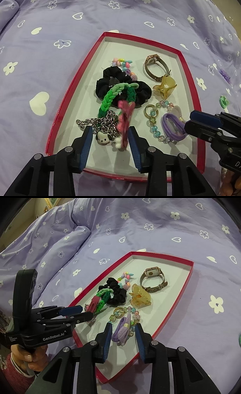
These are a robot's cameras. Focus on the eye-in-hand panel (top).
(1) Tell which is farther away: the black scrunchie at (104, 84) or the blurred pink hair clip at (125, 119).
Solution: the black scrunchie
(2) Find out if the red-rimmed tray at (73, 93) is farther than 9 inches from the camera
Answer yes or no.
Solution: no
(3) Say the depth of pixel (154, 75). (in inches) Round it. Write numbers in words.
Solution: eight inches
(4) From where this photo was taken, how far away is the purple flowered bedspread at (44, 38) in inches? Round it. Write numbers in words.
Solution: eight inches
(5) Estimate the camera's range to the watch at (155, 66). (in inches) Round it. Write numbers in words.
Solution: nine inches
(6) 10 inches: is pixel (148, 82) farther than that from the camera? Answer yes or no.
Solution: no
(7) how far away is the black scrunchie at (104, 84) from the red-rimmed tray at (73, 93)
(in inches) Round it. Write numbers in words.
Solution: two inches
